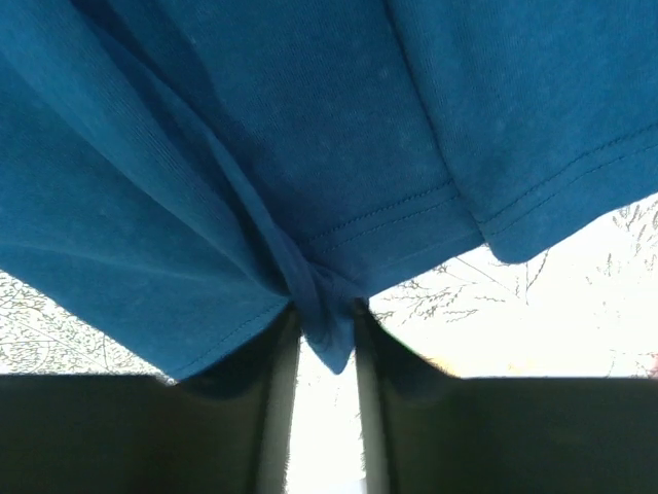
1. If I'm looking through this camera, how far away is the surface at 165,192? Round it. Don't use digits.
eleven centimetres
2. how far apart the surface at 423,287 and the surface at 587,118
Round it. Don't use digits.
nine centimetres
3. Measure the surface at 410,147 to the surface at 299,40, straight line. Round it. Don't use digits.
five centimetres
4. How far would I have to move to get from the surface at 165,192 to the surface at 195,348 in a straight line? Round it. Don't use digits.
eight centimetres
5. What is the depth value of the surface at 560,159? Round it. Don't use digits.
thirteen centimetres
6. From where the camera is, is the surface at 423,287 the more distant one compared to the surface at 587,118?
yes
